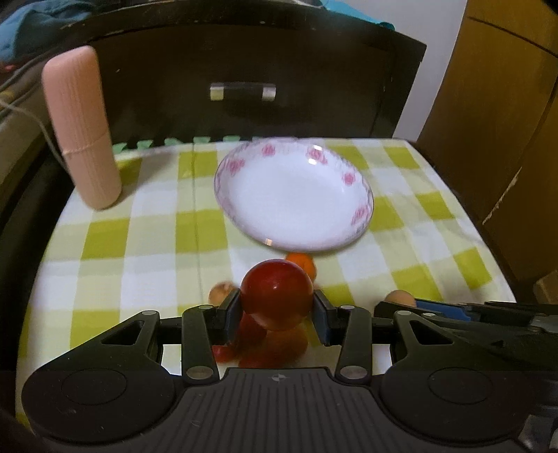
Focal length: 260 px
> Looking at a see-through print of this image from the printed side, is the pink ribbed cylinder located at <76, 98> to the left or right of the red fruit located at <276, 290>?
left
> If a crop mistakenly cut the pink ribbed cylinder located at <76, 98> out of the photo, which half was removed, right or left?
left
